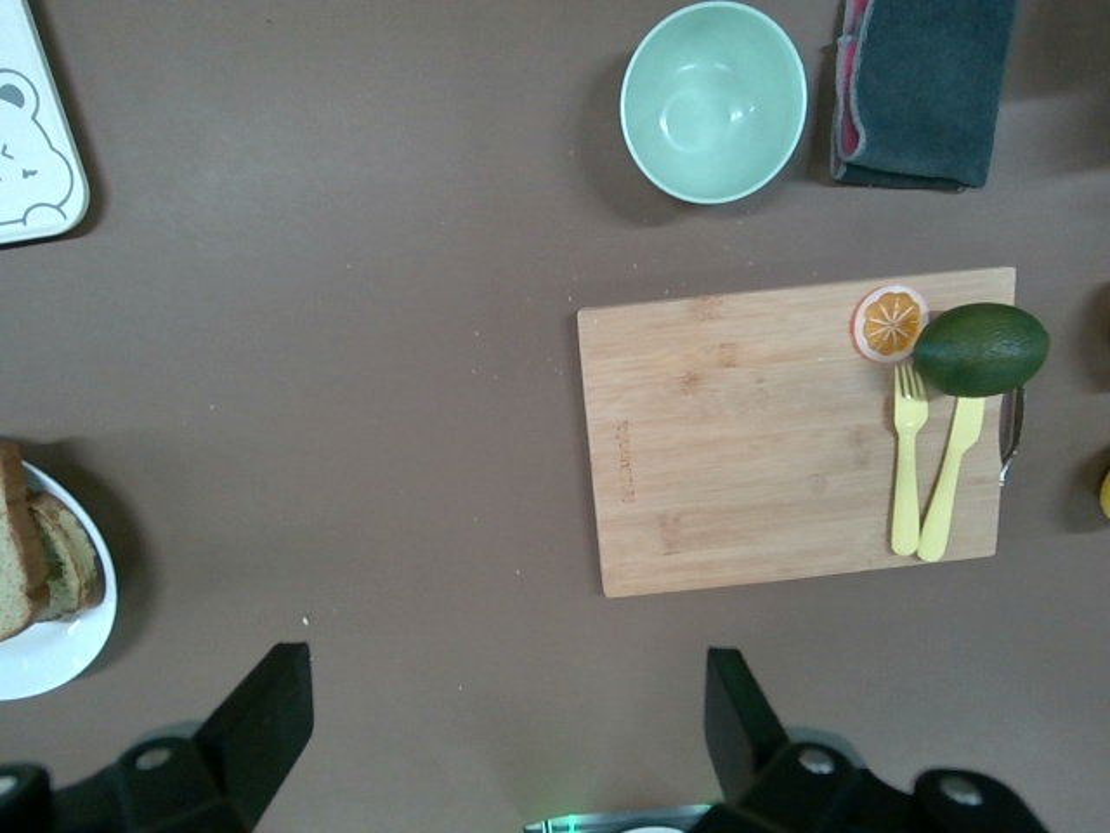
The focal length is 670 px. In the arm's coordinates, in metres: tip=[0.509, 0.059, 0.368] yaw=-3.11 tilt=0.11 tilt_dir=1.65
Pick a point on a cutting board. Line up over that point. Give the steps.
Cutting board: pixel (741, 432)
Where the gripper would land: (537, 388)
Offset right in the picture ≈ 0.157 m
Offset up in the picture ≈ -0.035 m
Picture right, in the arm's axes = (cos(yaw), sin(yaw)) = (cos(-3.11), sin(-3.11)) = (-1.000, -0.032)
Picture up, in the arm's axes = (-sin(yaw), cos(yaw)) = (0.032, -1.000)
Move = offset right * picture right + offset up * picture up = 0.157 * (-1.000, -0.032) + (-0.035) * (0.032, -1.000) = (-0.158, 0.030) m
Target = tip + move = (0.509, 0.059) + (-0.158, 0.030) = (0.351, 0.089) m
Distance to move = sqrt((-0.158)^2 + 0.030^2) = 0.161 m
Already lined up (within 0.02 m)? 0.161 >= 0.02, so no
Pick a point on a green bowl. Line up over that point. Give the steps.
Green bowl: pixel (715, 78)
Where the gripper would land: (537, 388)
Offset right in the picture ≈ 0.126 m
Offset up in the picture ≈ 0.217 m
Picture right, in the arm's axes = (cos(yaw), sin(yaw)) = (cos(-3.11), sin(-3.11)) = (-1.000, -0.032)
Picture up, in the arm's axes = (-sin(yaw), cos(yaw)) = (0.032, -1.000)
Move = offset right * picture right + offset up * picture up = 0.126 * (-1.000, -0.032) + 0.217 * (0.032, -1.000) = (-0.119, -0.221) m
Target = tip + move = (0.509, 0.059) + (-0.119, -0.221) = (0.390, -0.162) m
Distance to move = sqrt((-0.119)^2 + (-0.221)^2) = 0.251 m
Already lined up (within 0.02 m)? 0.251 >= 0.02, so no
